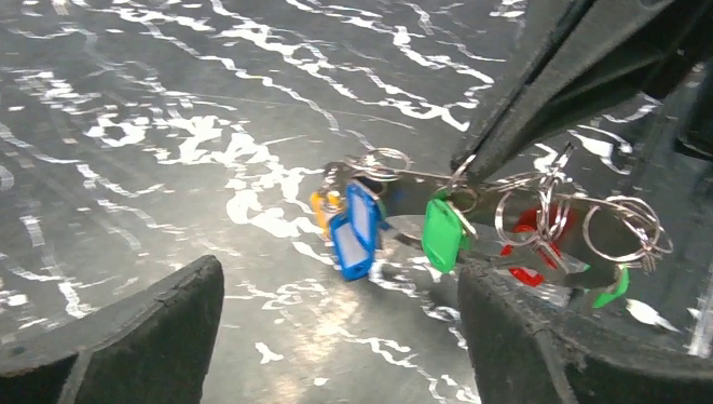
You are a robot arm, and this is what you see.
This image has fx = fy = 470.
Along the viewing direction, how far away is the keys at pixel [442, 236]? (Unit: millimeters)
Roughly 188mm
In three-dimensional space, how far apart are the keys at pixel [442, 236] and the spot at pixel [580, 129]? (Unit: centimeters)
Roughly 21.6cm
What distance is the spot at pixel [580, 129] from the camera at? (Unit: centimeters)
Roughly 34.7cm
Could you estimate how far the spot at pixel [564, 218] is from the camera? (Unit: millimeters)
Roughly 170mm
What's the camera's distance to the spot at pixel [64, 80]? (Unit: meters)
Roughly 0.370m
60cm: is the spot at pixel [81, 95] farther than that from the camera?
No
